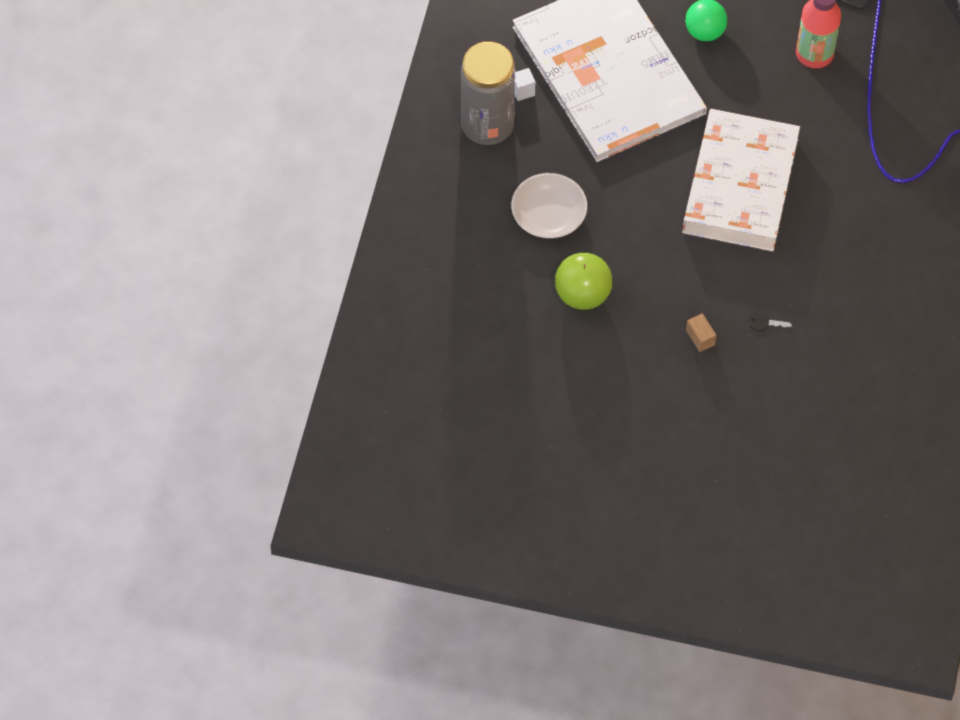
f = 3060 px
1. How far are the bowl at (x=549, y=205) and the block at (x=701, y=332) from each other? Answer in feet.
1 ft
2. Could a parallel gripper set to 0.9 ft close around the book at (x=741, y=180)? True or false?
True
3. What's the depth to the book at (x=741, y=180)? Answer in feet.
13 ft
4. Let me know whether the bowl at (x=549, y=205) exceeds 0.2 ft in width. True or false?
True
